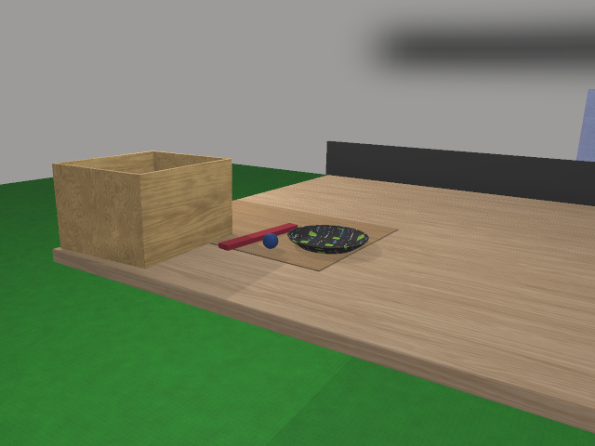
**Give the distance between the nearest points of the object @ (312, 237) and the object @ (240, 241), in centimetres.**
4 cm

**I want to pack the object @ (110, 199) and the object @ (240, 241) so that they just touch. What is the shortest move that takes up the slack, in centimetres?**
4 cm

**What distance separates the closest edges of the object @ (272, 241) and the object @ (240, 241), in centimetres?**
4 cm

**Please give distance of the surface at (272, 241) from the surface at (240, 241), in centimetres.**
7 cm

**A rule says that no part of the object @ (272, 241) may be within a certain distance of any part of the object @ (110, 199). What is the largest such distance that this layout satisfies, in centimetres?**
11 cm

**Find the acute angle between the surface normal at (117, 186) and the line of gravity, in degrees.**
90 degrees

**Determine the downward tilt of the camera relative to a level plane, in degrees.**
15 degrees

